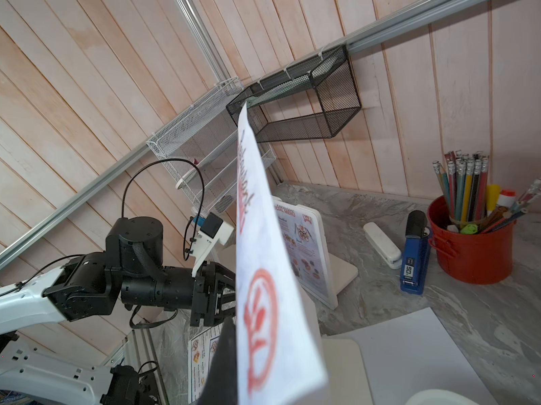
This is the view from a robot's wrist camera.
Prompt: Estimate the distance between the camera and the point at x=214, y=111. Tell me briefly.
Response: Estimated at 701 mm.

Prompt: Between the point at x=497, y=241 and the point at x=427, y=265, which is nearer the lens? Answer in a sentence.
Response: It's the point at x=497, y=241.

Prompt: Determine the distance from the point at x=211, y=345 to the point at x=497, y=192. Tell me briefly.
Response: Somewhere around 625 mm.

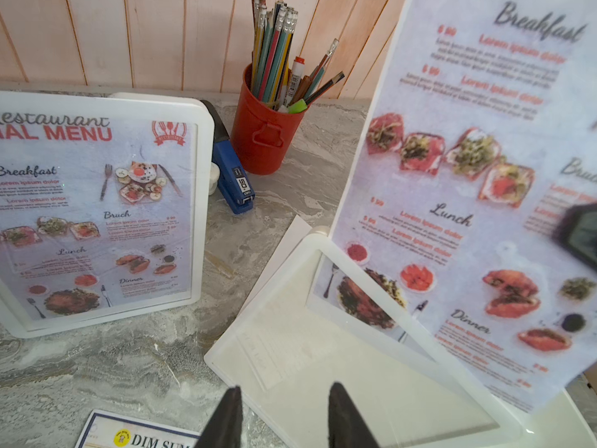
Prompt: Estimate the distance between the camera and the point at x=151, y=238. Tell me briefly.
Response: Estimated at 224 mm.

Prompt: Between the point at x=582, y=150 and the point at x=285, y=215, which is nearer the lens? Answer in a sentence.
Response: It's the point at x=582, y=150.

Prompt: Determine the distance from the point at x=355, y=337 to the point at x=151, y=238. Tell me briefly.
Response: Somewhere around 173 mm.

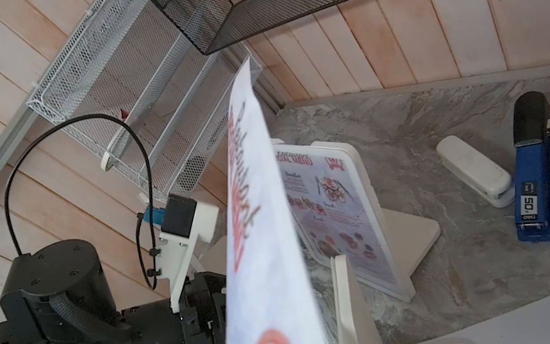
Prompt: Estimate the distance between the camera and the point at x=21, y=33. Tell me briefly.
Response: Estimated at 630 mm.

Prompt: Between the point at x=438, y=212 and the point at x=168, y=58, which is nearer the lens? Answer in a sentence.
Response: It's the point at x=438, y=212.

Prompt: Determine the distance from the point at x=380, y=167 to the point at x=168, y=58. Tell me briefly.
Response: Somewhere around 403 mm.

